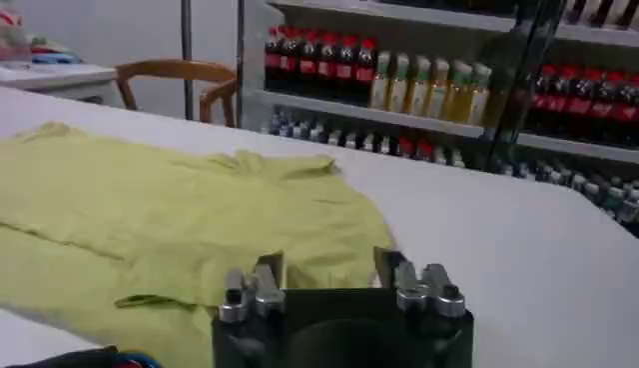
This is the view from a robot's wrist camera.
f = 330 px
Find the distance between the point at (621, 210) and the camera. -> About 120 centimeters from the camera.
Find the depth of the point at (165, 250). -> Estimated at 28 centimeters.
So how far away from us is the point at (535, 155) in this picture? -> I'd estimate 137 centimeters.
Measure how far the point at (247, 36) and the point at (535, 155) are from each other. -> Roughly 125 centimeters in a straight line.
